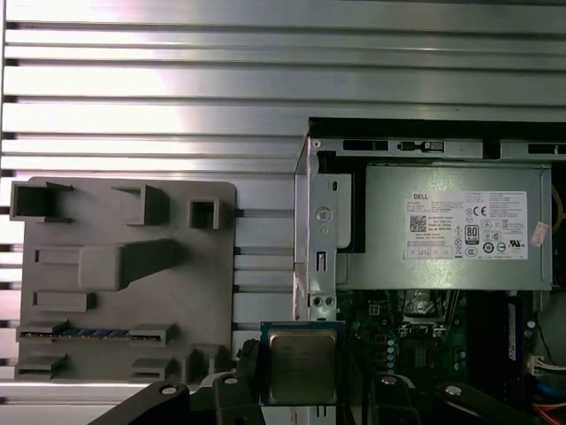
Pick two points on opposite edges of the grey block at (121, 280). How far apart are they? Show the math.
Real size ≈ 22.1 cm
Opposite edges: (22, 278), (233, 283)
Size in the image = √((233 - 22)² + (283 - 278)²) = 211 px
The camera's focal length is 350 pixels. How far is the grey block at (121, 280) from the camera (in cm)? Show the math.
Distance from the camera = focal length · real size / size in the image = 350 · 22.1 / 211 = 36.7 cm
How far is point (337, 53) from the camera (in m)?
0.380
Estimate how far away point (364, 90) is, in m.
0.379
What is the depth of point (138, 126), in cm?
37.6
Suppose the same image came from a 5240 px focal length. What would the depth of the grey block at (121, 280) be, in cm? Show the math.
Distance from the camera = focal length · real size / size in the image = 5240 · 22.1 / 211 = 548.8 cm
